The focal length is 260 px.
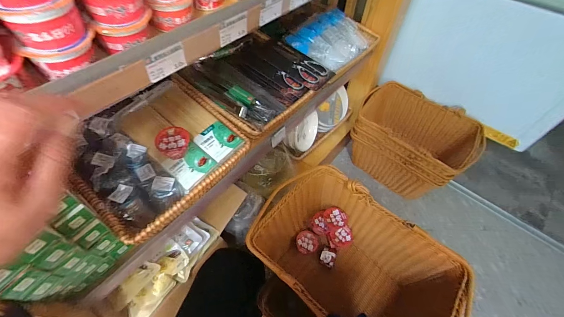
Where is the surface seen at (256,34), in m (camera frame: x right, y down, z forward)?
(-0.089, -0.435, 0.928)

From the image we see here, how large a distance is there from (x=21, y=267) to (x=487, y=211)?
159.5 centimetres

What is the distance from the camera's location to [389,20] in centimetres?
98.6

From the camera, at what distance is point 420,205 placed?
130.3 centimetres

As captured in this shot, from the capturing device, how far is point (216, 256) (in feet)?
2.160

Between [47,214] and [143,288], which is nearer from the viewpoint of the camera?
[47,214]

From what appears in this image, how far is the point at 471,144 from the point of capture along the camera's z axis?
1169 mm

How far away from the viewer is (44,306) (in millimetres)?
433

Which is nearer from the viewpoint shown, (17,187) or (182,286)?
(17,187)

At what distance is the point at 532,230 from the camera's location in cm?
115.8

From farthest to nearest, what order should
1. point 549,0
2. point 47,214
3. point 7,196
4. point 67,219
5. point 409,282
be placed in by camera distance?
point 549,0, point 409,282, point 67,219, point 47,214, point 7,196

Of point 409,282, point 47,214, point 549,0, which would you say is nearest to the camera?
point 47,214

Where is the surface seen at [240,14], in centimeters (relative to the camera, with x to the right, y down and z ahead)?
(-6.6, -23.1, 42.3)

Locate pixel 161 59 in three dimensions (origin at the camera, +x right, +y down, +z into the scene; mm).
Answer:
(-164, -135, 358)

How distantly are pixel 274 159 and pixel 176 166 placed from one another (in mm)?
449

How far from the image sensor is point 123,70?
32.8 centimetres

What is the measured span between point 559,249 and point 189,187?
4.762ft

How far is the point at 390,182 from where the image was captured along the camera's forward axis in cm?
134.0

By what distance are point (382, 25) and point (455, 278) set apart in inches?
34.96

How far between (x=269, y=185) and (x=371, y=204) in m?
0.381

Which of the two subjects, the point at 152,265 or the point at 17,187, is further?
the point at 152,265

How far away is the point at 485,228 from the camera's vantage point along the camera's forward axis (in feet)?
4.089

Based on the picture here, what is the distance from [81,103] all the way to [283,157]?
2.401 feet
